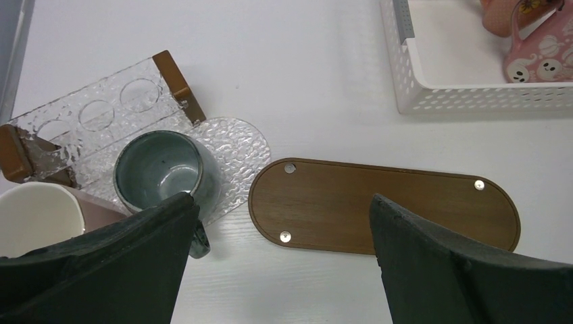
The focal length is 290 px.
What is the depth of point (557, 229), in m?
0.357
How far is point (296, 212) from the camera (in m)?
0.324
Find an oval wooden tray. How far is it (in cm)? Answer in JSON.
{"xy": [309, 202], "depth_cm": 32.8}
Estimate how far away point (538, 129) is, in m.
0.393
